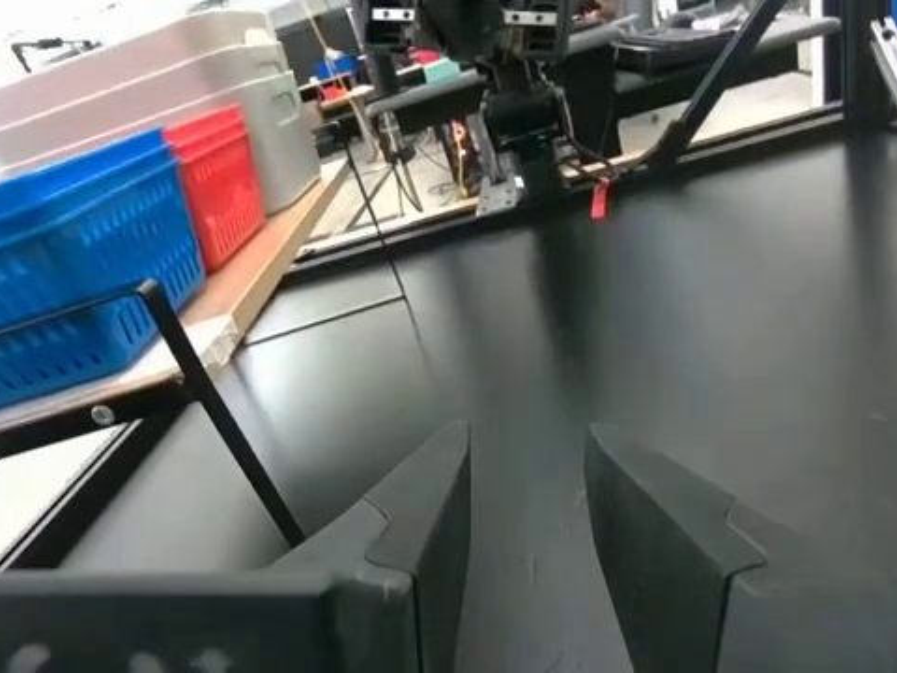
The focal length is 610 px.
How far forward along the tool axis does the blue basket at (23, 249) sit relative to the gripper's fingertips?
12.7 cm
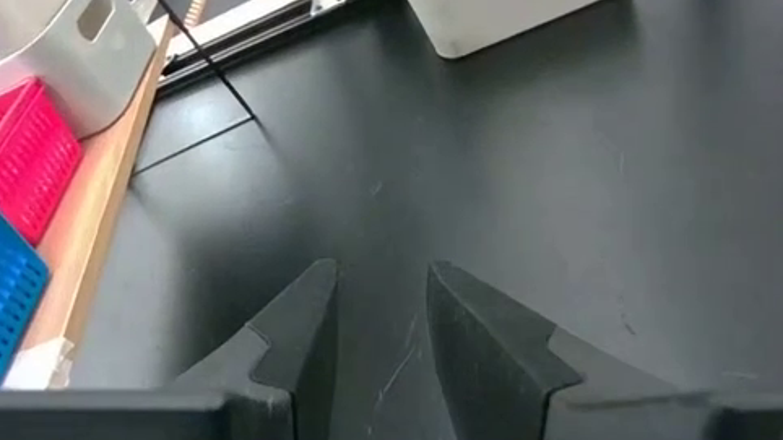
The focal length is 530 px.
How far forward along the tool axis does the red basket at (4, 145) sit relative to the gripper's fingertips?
21.8 cm
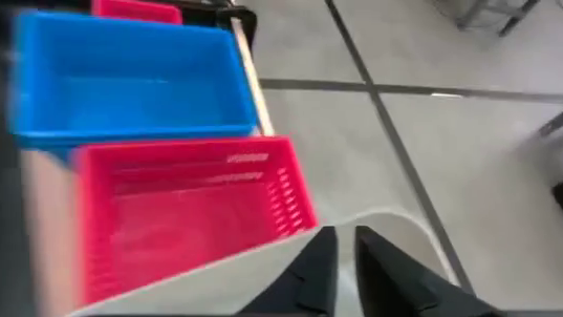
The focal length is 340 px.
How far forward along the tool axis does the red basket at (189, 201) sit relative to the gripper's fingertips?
19.1 cm
